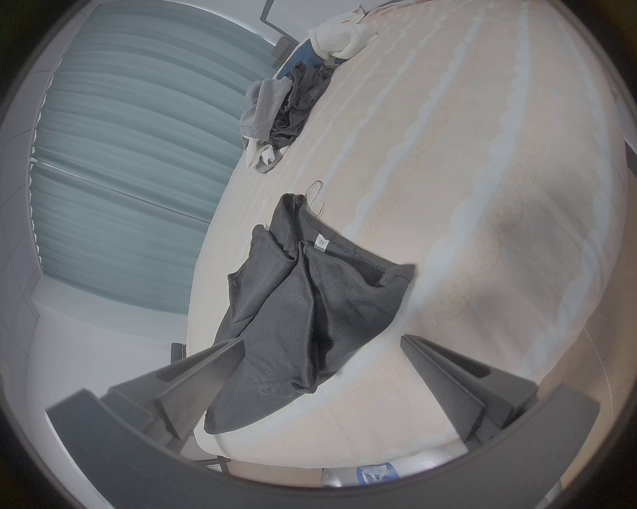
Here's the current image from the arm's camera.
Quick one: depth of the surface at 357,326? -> Roughly 10.8 cm from the viewpoint.
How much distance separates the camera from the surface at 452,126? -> Estimated at 9.1 cm.
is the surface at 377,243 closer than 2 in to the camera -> no
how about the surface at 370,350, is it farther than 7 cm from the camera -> yes
